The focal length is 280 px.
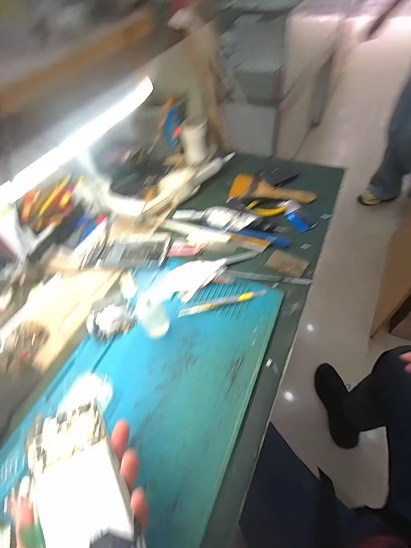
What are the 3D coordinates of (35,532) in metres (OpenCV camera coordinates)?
(-0.138, 0.210, 0.230)

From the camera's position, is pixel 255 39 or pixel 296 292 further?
pixel 255 39

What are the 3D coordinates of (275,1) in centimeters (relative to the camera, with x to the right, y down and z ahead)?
(29.8, -115.9, 120.9)

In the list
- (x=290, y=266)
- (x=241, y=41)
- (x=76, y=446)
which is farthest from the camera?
(x=241, y=41)

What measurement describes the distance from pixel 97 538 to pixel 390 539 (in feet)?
1.370

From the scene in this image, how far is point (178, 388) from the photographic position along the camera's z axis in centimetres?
36.4

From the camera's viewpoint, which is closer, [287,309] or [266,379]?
[266,379]

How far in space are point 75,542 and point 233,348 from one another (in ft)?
0.804

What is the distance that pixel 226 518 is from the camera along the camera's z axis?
0.291 meters

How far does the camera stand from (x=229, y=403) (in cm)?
34.8

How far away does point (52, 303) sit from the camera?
1.543 feet

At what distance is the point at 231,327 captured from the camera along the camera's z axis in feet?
1.351

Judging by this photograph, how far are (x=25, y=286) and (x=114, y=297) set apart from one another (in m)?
0.178

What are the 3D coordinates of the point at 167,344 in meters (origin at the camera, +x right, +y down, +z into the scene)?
(-0.055, 0.100, 0.403)

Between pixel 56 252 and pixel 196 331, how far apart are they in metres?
0.312

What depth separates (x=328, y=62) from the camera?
69.27 inches

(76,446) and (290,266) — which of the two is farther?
(290,266)

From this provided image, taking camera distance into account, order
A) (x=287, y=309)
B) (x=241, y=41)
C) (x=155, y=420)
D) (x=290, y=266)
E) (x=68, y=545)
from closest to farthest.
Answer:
(x=68, y=545)
(x=155, y=420)
(x=287, y=309)
(x=290, y=266)
(x=241, y=41)

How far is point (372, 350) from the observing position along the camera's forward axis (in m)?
1.144

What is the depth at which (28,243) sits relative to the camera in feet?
1.715

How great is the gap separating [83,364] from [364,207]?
71.13 inches

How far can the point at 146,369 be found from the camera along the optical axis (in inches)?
15.11

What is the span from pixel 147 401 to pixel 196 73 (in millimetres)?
491
